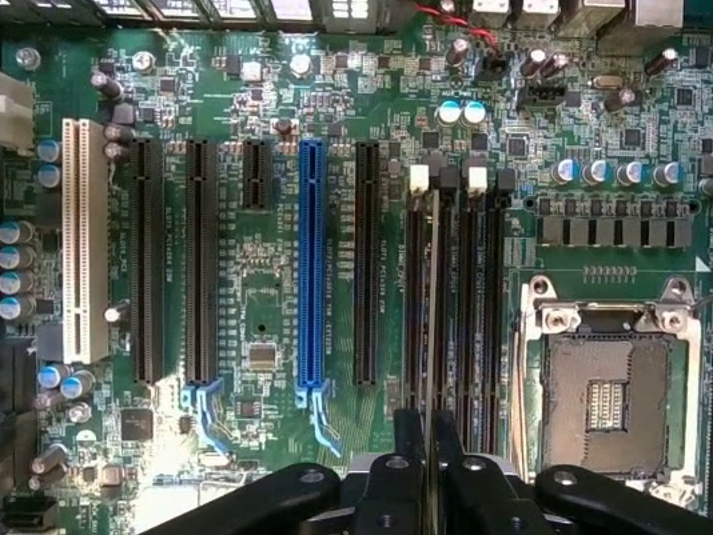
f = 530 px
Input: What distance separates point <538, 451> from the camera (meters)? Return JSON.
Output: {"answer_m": 0.202}
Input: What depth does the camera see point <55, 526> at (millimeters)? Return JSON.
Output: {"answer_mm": 205}
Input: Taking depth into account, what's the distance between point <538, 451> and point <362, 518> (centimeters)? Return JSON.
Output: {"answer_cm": 13.9}
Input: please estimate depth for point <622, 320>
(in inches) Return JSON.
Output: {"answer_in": 7.9}
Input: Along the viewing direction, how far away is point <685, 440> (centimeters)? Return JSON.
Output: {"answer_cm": 20.2}
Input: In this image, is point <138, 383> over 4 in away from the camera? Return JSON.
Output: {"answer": true}
